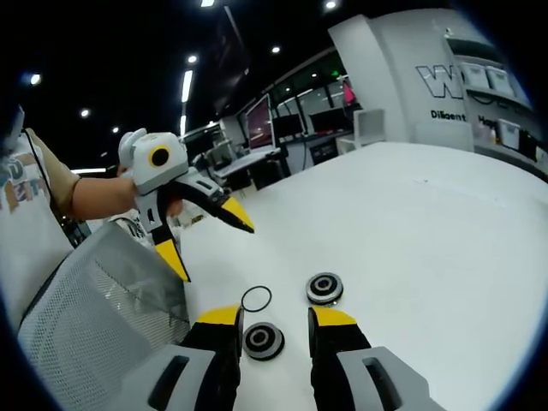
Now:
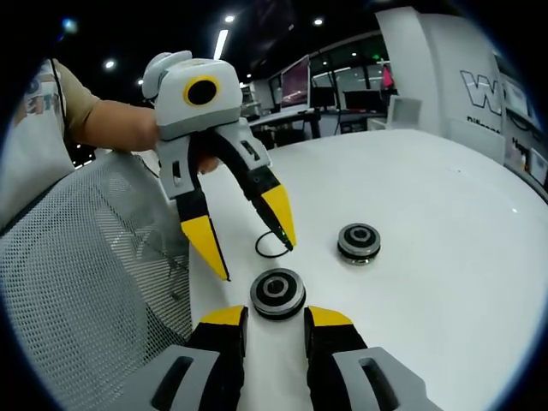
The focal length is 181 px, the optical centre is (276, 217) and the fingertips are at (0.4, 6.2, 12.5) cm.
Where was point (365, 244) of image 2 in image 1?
[329, 291]
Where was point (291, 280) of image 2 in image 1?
[270, 331]
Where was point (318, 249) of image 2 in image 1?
[292, 299]
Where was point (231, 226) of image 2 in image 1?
[216, 285]
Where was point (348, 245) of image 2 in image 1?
[314, 295]
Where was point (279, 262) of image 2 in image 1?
[260, 315]
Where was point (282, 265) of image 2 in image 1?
[262, 318]
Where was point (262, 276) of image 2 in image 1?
[248, 331]
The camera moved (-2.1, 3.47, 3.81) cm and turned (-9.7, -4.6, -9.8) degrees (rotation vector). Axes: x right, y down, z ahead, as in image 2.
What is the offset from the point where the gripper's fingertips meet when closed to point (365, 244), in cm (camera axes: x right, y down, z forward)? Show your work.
Same point in image 1: (329, 291)
Lens distortion: too large to triangulate
Depth: about 14.7 cm
Right of the camera: about 8.0 cm
Down from the camera: about 2.4 cm
From the fingertips = (right, down, depth) - fingertips = (8.0, 2.4, 14.7) - (0.4, 6.2, 12.5) = (7.6, -3.8, 2.2) cm
Between the fingers? no
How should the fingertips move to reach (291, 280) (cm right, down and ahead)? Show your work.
Same point in image 1: (270, 331)
Lens distortion: too large to triangulate
Depth: about 13.3 cm
Right of the camera: about 1.2 cm
Down from the camera: about 4.9 cm
From the fingertips = (right, down, depth) - fingertips = (1.2, 4.9, 13.3) - (0.4, 6.2, 12.5) = (0.8, -1.3, 0.8) cm
Between the fingers? maybe
